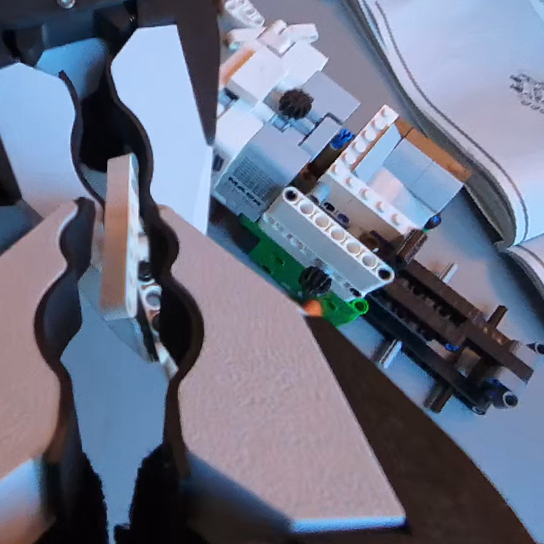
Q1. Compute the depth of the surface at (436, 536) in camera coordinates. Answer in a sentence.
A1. The camera sees the surface at (436, 536) at a depth of 6.9 cm.

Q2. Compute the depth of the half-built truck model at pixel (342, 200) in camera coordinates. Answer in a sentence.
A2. The camera sees the half-built truck model at pixel (342, 200) at a depth of 25.4 cm.

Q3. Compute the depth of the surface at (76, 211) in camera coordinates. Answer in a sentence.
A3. The camera sees the surface at (76, 211) at a depth of 11.8 cm.

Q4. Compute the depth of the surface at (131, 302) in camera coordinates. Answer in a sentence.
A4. The camera sees the surface at (131, 302) at a depth of 14.2 cm.

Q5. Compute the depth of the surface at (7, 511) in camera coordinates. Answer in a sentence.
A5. The camera sees the surface at (7, 511) at a depth of 6.1 cm.

